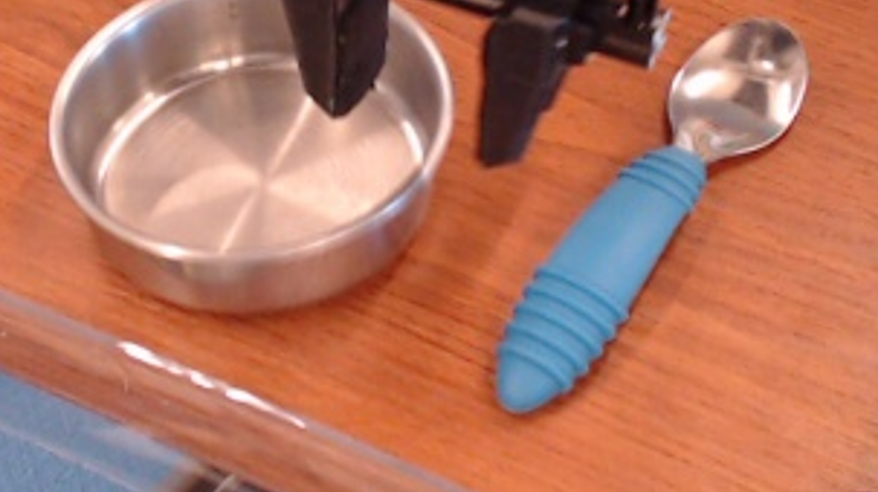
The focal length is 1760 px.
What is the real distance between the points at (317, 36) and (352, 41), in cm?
1.6
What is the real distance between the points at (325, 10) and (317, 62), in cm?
1.7
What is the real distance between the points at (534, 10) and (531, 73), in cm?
1.6
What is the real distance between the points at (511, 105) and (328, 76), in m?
0.047
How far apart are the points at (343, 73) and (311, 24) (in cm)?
2.2
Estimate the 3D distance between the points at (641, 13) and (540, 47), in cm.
2.2
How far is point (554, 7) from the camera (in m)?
0.368
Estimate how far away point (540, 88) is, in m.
0.377
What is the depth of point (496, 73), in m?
0.380
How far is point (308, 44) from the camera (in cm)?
40.1
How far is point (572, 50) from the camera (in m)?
0.382
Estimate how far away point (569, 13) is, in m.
0.368
